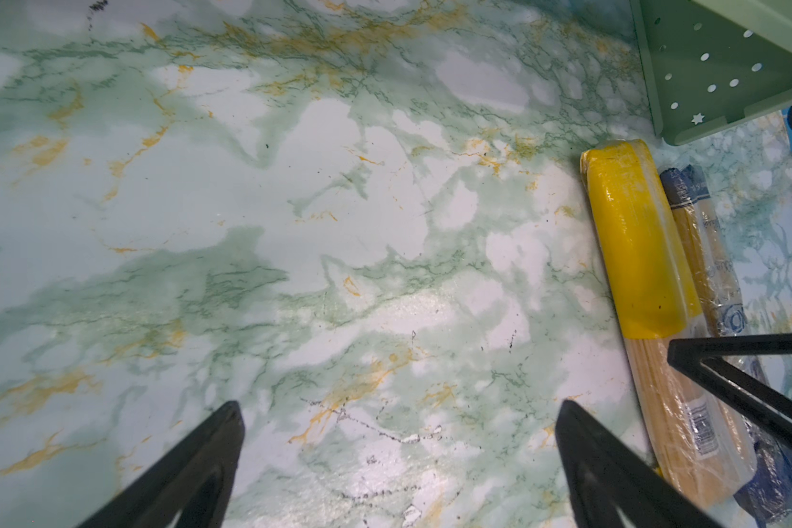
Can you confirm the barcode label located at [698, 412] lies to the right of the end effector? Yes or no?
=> yes
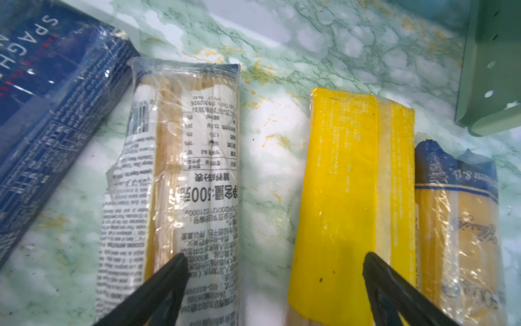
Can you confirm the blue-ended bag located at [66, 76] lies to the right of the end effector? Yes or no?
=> no
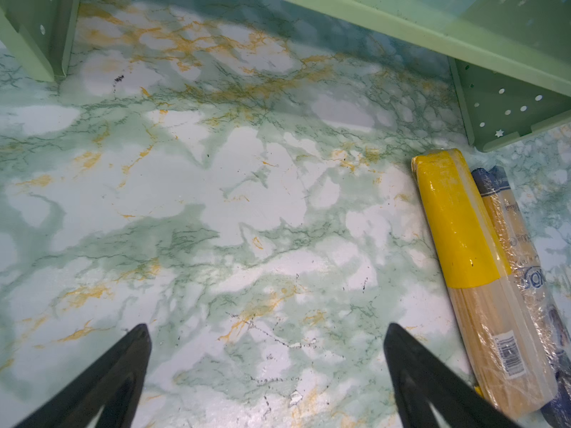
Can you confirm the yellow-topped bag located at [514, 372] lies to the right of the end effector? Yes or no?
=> yes
